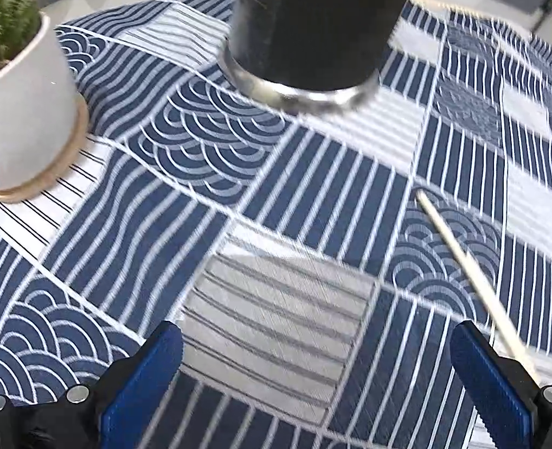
Operator: What's the spatial distance between pixel [259, 136] and pixel [104, 134], in cm?
Robot: 8.8
Operator: How far would I have to move to get from pixel [228, 124] to pixel [437, 347] in a straight line, in cm?
Robot: 16.1
Operator: What distance separates pixel [456, 376] from pixel [83, 57], in cm?
Robot: 30.3
Operator: What's nearer the camera in this picture, pixel [437, 347] or pixel [104, 134]?
Robot: pixel [437, 347]
Operator: the depth at pixel [83, 57], in cm?
Robot: 18.8
Operator: distance camera pixel [81, 81]
In cm, please.
Robot: 17.9
Operator: Pixel [228, 124]: how much farther than pixel [456, 376], in cm?
Robot: 4.7
Operator: depth from camera for pixel [259, 136]
In cm, please.
Robot: 18.1
